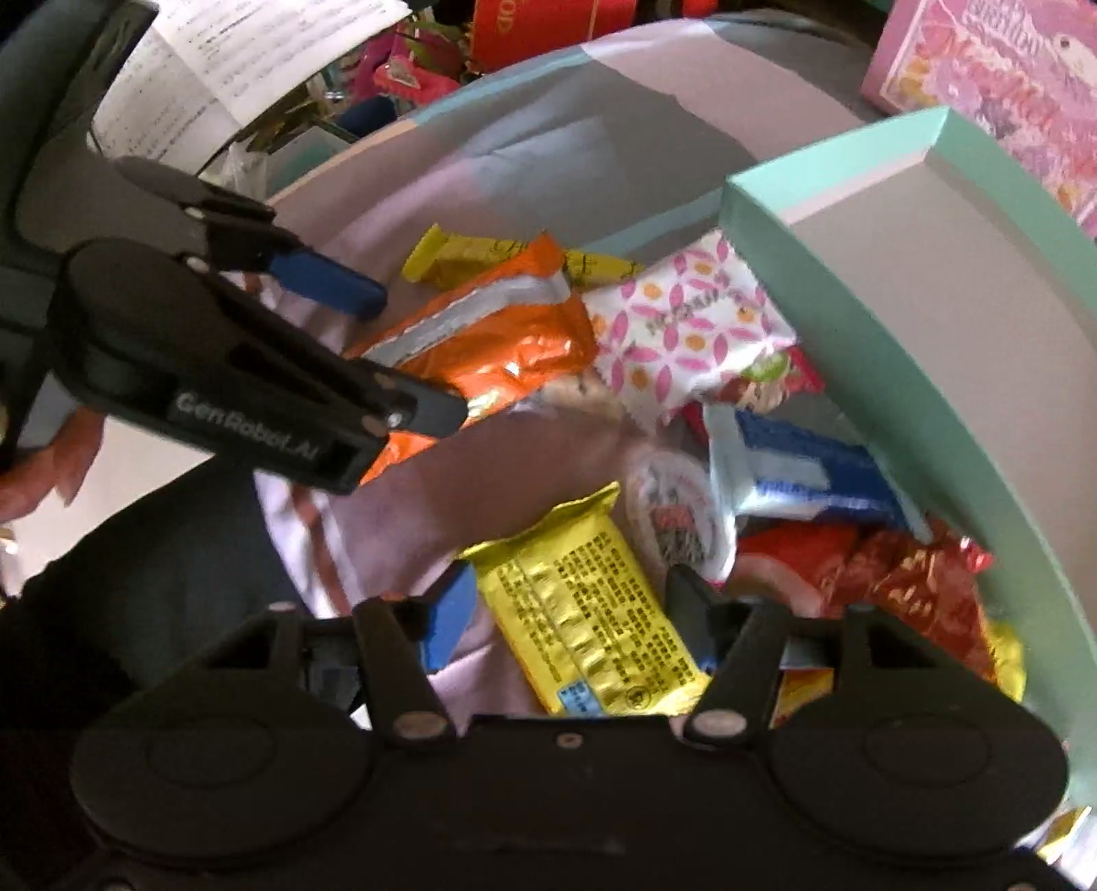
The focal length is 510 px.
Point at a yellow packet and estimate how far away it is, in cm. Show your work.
Position in the image: (583, 617)
Endpoints: (516, 659), (655, 593)
Size in the image = √((655 - 516)² + (659 - 593)²) = 154 px
Actual size ≈ 5.0 cm
Depth = focal length × actual size / size in the image = 510 × 5.0 / 154 = 16.6 cm
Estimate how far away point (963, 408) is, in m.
0.195
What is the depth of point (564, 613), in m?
0.160
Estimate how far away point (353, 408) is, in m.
0.116
